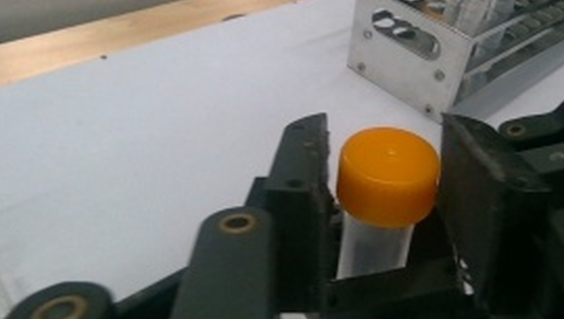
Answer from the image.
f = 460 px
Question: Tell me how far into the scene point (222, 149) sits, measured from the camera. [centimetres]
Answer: About 30.1 centimetres.

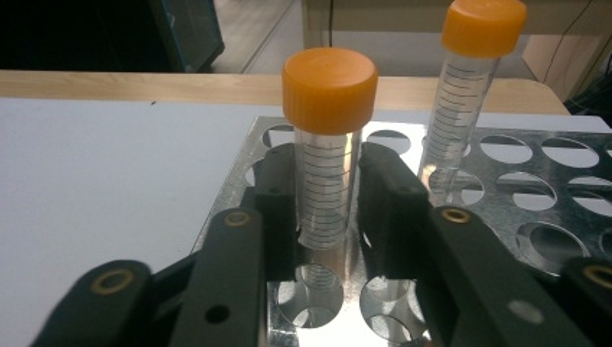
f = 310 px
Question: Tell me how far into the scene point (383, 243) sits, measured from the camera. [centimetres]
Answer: About 7.9 centimetres.

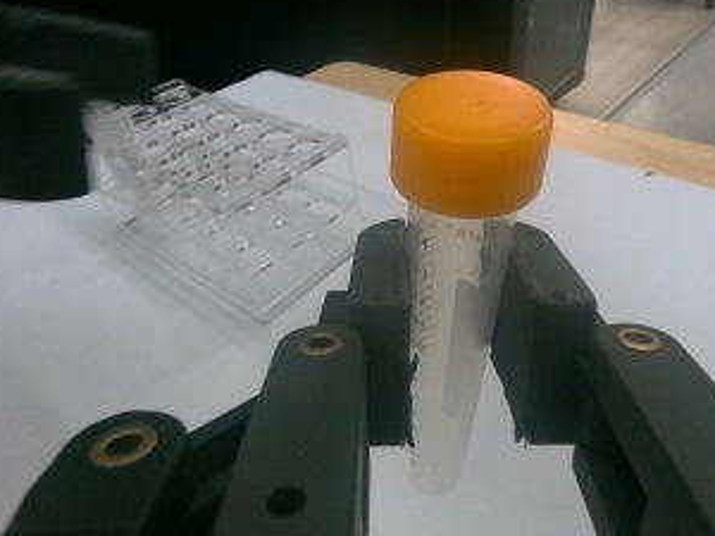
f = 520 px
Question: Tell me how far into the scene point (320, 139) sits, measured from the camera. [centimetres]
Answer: About 27.5 centimetres.

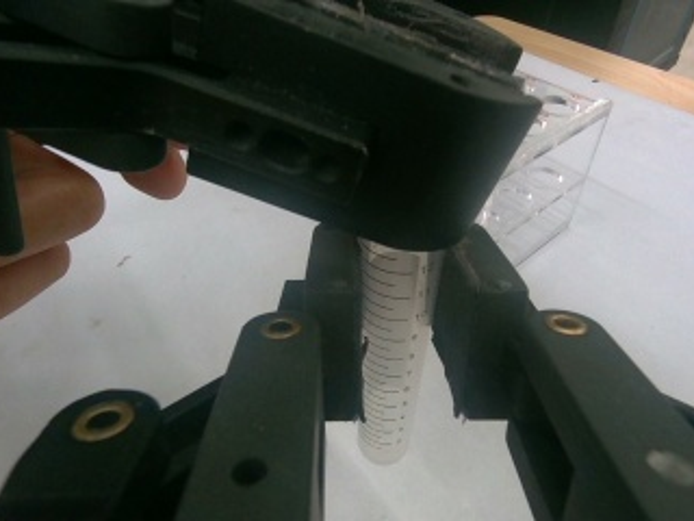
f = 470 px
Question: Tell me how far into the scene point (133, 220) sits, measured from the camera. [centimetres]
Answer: About 27.8 centimetres.

